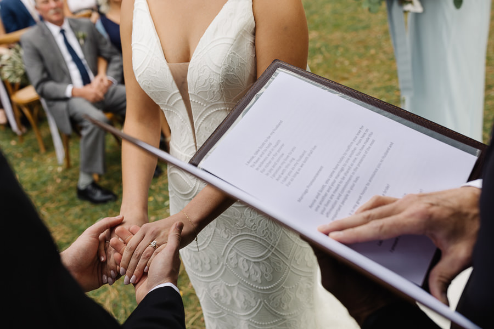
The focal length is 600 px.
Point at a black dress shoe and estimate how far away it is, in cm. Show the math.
Pixel: (96, 194)
Edges: (77, 191), (116, 197)
Span in pixels = sqrt((116 - 77)^2 + (197 - 191)^2) = 39 px
Physical span: about 20.9 cm
Distance from the camera = focal length * physical span / span in pixels = 600 * 20.9 / 39 = 321.5 cm
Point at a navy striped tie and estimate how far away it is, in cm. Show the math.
Pixel: (77, 60)
Edges: (61, 29), (88, 83)
Span in pixels = sqrt((88 - 61)^2 + (83 - 29)^2) = 60 px
Physical span: about 33.3 cm
Distance from the camera = focal length * physical span / span in pixels = 600 * 33.3 / 60 = 333.0 cm
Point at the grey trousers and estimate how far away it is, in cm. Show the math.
Pixel: (91, 130)
Edges: (84, 171), (111, 85)
Span in pixels = sqrt((111 - 84)^2 + (171 - 85)^2) = 90 px
Physical span: about 48.7 cm
Distance from the camera = focal length * physical span / span in pixels = 600 * 48.7 / 90 = 324.7 cm
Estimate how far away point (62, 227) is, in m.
2.955
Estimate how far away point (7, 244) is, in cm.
114.1
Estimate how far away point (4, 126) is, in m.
4.169
